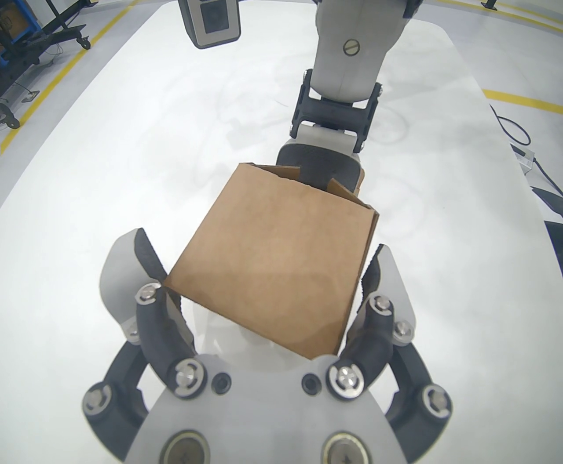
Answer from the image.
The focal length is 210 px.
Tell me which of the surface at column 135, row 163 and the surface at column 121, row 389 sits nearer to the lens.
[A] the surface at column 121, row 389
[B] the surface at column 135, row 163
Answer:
[A] the surface at column 121, row 389
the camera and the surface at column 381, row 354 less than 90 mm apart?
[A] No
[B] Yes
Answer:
[B] Yes
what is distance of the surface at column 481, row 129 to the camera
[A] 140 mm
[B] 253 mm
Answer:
[B] 253 mm
